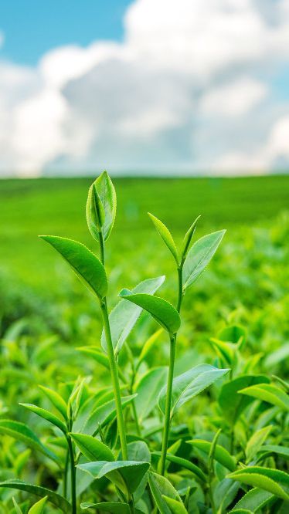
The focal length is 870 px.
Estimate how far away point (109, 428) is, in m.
0.545
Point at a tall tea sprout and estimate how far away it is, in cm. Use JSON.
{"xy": [185, 280], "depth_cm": 50.9}
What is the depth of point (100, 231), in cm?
47.9
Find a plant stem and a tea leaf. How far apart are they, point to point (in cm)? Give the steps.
Plant stem: at (113, 363), depth ≈ 47.7 cm
Tea leaf: at (128, 314), depth ≈ 53.4 cm
Difference across the image ≈ 2.4 cm
Depth difference = 53.4 - 47.7 = 5.7 cm
Distance = √(difference across the image² + depth difference²) = √(2.4² + 5.7²) = 6.2 cm
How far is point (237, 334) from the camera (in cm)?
66.1
